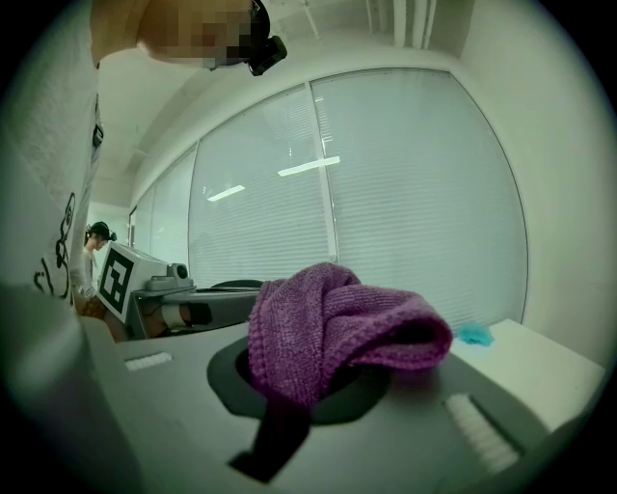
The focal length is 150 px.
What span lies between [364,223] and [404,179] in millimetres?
273

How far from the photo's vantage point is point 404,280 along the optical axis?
0.535 meters

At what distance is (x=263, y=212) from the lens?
0.771 meters

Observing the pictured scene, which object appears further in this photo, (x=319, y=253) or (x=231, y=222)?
(x=231, y=222)

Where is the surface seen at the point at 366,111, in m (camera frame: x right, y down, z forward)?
(0.335, -0.723, 0.608)

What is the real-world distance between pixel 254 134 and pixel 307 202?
2.184 feet

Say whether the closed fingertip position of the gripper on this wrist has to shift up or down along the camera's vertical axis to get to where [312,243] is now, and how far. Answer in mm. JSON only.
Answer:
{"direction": "up", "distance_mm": 49}

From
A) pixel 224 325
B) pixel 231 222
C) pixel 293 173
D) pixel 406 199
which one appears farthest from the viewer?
pixel 231 222

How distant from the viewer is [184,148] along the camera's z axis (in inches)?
46.17

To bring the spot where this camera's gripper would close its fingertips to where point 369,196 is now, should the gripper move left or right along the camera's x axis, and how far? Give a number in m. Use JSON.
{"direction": "right", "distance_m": 0.289}

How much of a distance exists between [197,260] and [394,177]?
135.6 centimetres

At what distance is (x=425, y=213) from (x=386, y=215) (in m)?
0.178

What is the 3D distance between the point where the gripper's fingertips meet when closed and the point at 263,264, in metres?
0.688

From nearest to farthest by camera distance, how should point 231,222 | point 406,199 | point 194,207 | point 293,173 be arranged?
point 406,199 → point 293,173 → point 231,222 → point 194,207

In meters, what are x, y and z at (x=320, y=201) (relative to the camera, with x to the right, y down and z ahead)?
(0.069, -0.196, 0.671)

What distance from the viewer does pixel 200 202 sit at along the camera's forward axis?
38.67 inches

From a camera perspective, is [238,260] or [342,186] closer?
[342,186]

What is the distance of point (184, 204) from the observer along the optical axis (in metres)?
1.072

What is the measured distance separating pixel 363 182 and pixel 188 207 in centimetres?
133.0

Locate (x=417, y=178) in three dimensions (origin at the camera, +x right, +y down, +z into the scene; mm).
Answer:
(500, -289, 527)

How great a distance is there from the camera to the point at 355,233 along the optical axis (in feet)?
2.020

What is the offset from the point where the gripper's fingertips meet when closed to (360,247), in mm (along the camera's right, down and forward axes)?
(240, -33, 499)

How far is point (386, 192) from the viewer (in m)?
0.576

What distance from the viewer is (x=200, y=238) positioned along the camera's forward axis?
3.130 ft

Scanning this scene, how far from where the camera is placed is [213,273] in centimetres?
88.8

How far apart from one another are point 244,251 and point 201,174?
0.849 m
